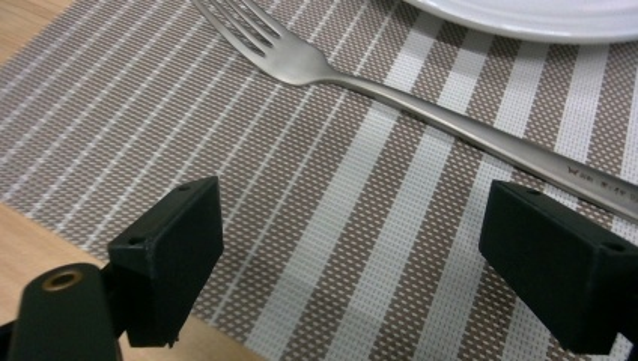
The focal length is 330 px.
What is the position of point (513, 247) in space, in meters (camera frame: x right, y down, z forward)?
(0.047, 0.016, 0.078)

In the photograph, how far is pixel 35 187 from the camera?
0.12m

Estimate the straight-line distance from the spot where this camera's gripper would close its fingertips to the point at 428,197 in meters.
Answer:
0.03

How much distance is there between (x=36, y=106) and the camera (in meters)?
0.13

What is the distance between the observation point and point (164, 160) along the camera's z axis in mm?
121

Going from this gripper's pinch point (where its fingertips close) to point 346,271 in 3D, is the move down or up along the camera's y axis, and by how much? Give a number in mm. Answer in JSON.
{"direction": "down", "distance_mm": 22}

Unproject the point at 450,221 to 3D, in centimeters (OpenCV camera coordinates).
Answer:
(4.4, 1.4, 10.9)

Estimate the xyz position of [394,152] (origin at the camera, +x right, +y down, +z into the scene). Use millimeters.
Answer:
(28, -10, 120)

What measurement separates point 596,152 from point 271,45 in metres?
0.13

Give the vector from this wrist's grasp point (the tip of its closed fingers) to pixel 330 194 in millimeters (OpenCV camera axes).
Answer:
(-5, -1, 2)

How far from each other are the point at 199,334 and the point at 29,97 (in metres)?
0.12

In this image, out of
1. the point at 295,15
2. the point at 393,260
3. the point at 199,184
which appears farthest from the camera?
the point at 295,15

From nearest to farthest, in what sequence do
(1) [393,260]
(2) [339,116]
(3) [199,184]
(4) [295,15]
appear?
(3) [199,184] < (1) [393,260] < (2) [339,116] < (4) [295,15]

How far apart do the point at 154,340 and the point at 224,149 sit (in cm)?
7.3

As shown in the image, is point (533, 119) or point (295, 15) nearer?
point (533, 119)

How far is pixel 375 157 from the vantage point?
0.12 metres

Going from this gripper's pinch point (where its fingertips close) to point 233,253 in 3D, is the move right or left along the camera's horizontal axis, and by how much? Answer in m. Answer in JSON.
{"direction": "left", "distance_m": 0.036}

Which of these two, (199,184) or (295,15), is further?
(295,15)

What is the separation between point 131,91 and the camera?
0.440 feet

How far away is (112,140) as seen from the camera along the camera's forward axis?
12.5 centimetres

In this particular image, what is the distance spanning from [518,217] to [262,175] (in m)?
0.08

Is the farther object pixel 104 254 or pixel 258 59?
pixel 258 59

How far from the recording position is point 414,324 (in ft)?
0.32

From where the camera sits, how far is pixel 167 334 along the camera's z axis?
6.5cm

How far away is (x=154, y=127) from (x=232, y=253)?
61mm

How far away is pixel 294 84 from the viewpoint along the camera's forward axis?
13.2cm
